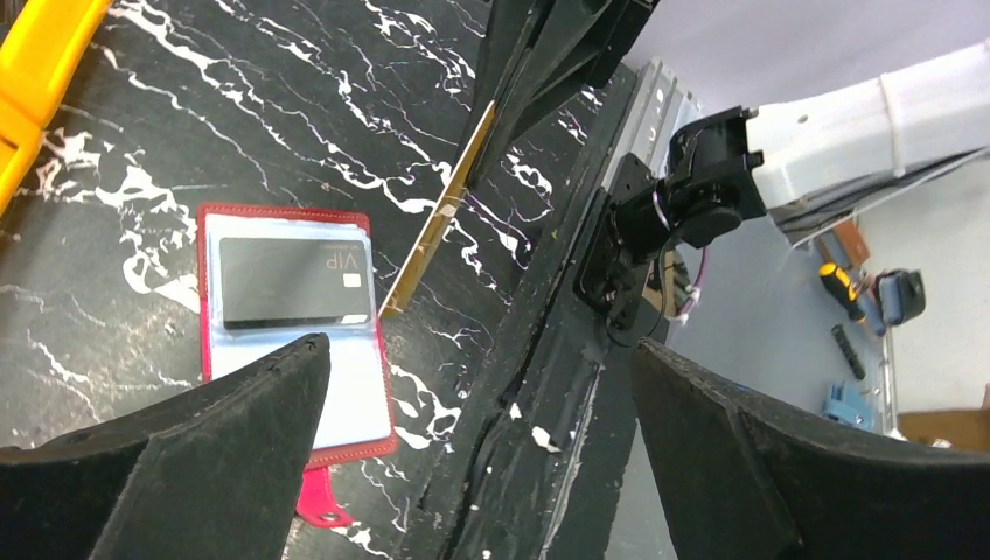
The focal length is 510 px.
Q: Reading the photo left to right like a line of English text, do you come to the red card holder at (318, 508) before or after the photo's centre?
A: before
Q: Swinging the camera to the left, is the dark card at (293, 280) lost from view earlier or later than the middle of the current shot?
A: later
